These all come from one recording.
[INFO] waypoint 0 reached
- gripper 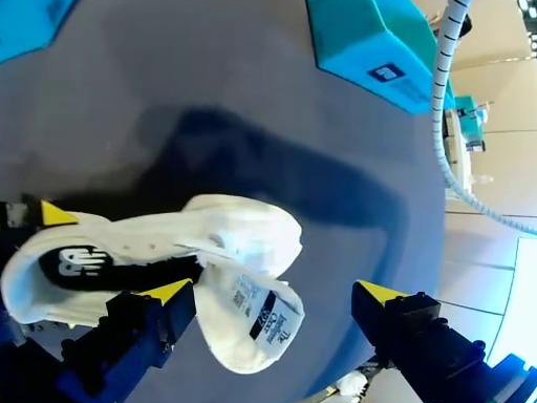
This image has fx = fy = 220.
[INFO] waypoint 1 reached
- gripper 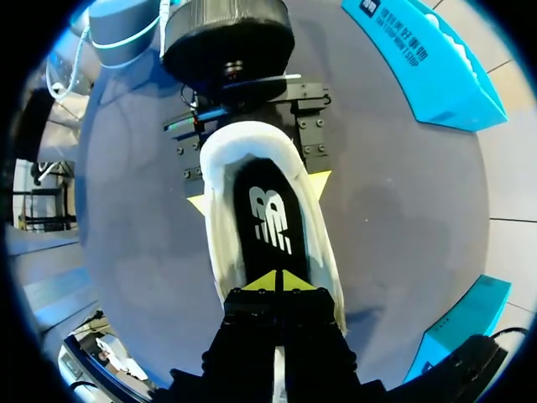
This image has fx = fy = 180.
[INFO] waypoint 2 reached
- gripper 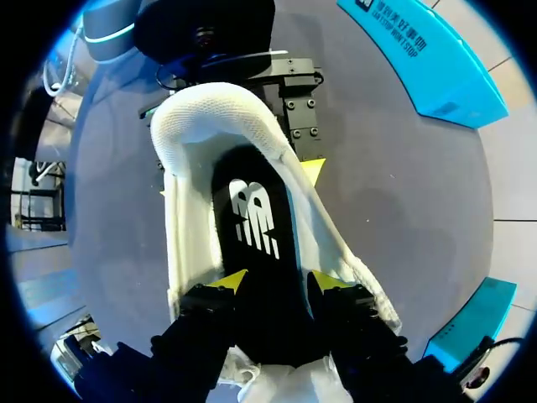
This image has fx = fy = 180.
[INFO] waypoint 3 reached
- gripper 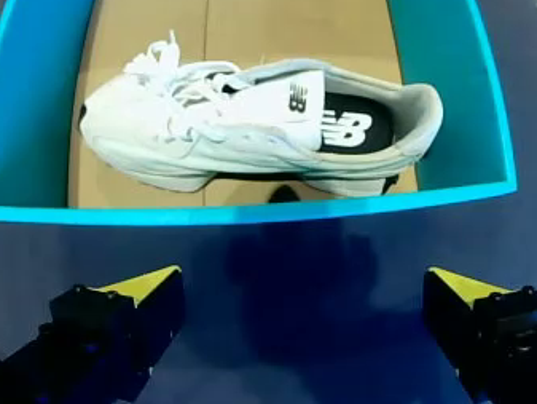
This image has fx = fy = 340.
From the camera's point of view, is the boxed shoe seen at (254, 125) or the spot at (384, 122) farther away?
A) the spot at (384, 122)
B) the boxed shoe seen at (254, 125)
A
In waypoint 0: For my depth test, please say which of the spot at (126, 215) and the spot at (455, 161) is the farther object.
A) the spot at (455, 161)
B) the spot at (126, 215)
A
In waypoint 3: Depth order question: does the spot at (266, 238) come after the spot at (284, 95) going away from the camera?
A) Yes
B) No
A
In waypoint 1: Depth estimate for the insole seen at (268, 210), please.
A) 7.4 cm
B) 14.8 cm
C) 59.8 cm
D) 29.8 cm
B
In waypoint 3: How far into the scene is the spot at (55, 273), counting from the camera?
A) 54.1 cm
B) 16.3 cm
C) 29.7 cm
C
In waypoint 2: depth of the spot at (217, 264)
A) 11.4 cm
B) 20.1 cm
A
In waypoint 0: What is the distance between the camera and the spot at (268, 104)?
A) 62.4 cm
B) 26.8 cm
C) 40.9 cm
B
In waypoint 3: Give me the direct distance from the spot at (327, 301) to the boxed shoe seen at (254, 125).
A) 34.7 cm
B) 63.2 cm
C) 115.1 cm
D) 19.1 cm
D
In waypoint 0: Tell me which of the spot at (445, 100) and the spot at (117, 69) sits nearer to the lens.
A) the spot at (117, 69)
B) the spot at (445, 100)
A
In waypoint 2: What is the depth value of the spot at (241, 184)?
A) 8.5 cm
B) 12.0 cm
B
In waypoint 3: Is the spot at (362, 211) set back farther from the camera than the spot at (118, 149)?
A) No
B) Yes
A
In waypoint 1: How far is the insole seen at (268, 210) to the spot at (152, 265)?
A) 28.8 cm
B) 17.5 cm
B
